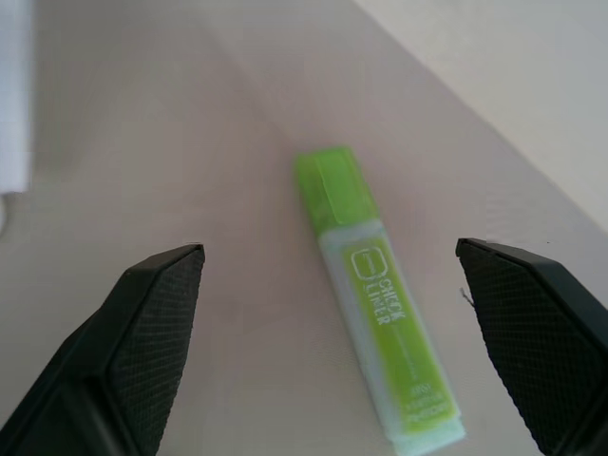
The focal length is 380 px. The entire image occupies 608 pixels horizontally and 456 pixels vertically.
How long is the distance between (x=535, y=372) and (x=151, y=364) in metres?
0.072

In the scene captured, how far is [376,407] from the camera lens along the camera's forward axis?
4.43 inches

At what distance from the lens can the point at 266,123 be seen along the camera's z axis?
0.533ft

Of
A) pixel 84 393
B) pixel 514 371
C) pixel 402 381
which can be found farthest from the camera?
pixel 402 381

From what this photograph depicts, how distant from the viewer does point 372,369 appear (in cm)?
11.2

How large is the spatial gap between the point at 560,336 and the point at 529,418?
0.067ft

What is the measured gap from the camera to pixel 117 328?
0.199 ft

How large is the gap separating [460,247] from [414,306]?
28 millimetres

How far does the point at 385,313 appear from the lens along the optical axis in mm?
117

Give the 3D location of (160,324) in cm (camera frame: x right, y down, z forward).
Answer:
(-2.6, 1.9, 7.1)

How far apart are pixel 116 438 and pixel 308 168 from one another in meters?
0.106

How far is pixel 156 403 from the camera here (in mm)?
69

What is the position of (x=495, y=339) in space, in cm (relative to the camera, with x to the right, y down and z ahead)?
(4.5, 2.6, 8.4)

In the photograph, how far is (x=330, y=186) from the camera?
13.7 centimetres

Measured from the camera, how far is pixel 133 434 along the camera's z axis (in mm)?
61

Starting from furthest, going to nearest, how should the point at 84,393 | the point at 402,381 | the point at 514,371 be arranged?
1. the point at 402,381
2. the point at 514,371
3. the point at 84,393

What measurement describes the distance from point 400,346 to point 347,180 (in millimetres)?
60

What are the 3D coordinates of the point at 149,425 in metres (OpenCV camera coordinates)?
(-0.027, 0.036, 0.067)

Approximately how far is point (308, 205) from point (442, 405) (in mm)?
78

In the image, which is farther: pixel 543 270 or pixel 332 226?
pixel 332 226

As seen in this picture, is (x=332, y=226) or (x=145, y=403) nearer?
(x=145, y=403)

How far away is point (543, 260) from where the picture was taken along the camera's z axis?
7.4cm

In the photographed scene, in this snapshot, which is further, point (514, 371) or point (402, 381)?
point (402, 381)
